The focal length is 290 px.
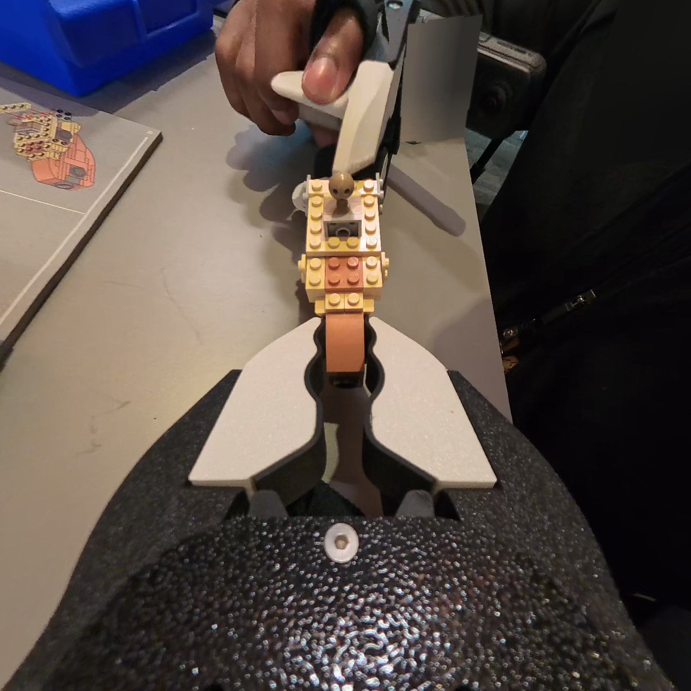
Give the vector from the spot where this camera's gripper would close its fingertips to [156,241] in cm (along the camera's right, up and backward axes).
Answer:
(-11.5, 5.3, -3.4)

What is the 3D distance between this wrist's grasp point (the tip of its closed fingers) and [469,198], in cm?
25.0

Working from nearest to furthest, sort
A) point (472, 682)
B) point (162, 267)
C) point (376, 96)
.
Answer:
point (472, 682), point (376, 96), point (162, 267)

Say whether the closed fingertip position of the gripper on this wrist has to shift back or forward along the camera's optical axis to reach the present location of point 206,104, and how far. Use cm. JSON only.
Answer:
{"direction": "forward", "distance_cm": 10.2}

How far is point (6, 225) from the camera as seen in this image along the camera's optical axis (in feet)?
0.499

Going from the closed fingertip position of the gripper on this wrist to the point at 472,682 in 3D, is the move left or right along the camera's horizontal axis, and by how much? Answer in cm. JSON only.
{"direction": "right", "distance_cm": 1.7}

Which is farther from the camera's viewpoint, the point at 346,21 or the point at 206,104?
the point at 206,104

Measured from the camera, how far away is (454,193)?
11.68 inches

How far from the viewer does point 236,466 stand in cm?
6.5

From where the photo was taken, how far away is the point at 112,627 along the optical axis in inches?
1.58

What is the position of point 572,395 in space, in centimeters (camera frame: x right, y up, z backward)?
(16.1, -3.6, -20.6)

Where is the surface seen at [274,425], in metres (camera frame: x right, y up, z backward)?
(-0.018, -0.021, -0.075)

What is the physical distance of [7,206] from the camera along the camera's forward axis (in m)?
0.157

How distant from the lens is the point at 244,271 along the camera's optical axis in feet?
0.609

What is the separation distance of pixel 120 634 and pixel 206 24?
1.444ft

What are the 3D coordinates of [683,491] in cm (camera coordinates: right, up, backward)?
(18.2, -7.8, -15.5)

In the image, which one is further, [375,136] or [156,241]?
[156,241]

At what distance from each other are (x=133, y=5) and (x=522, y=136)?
274.1 cm

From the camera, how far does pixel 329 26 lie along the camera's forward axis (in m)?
0.135

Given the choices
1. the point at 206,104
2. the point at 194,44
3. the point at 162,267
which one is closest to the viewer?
the point at 162,267

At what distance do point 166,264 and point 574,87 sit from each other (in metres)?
0.325

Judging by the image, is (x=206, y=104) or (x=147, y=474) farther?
(x=206, y=104)

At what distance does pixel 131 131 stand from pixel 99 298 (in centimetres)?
13.8

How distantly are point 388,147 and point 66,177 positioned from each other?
20.3cm

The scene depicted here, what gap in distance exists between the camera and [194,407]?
80mm

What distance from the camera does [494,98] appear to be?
19.5cm

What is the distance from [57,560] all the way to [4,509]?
28 millimetres
